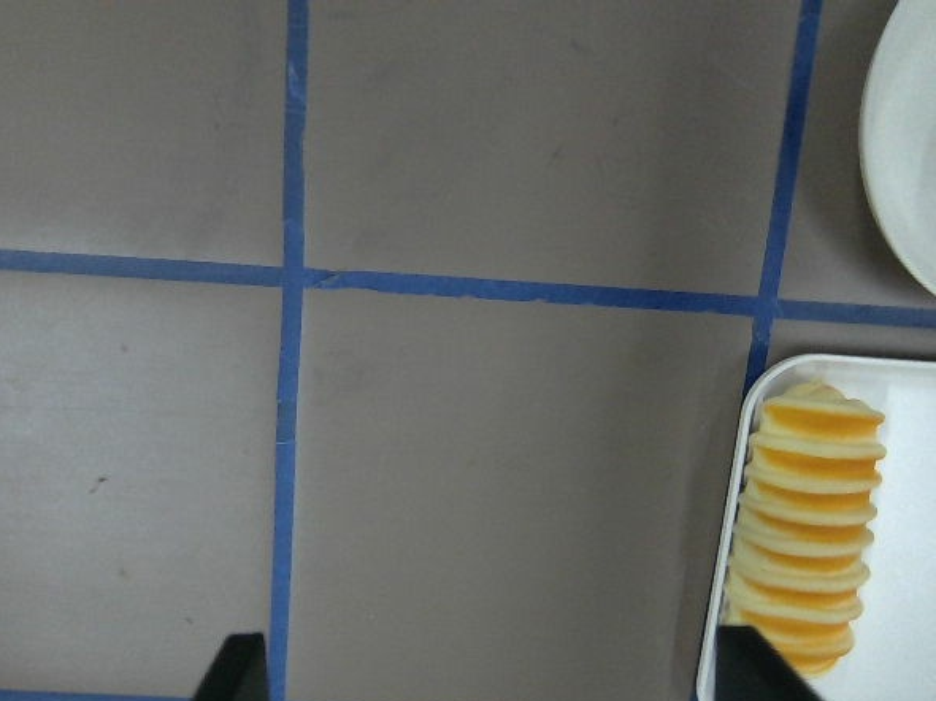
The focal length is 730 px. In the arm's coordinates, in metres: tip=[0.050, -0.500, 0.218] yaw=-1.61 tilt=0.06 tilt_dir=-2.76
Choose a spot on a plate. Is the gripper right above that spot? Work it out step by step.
Plate: at (884, 681)
Spot straight below the gripper: (445, 429)
Error right in the picture ≈ 0.249 m
Error up in the picture ≈ -0.155 m
Picture right, in the arm's axes = (cos(yaw), sin(yaw)) = (cos(-1.61), sin(-1.61)) = (-0.039, -0.999)
Picture up, in the arm's axes = (-sin(yaw), cos(yaw)) = (0.999, -0.039)
Move = error right × picture right + error up × picture up = 0.249 × (-0.039, -0.999) + (-0.155) × (0.999, -0.039) = (-0.165, -0.243) m
New position = tip + move = (0.050, -0.500) + (-0.165, -0.243) = (-0.115, -0.743) m
Distance to move = √((-0.165)² + (-0.243)²) = 0.294 m
Lined up (within 0.02 m)? 0.294 ≥ 0.02, so no
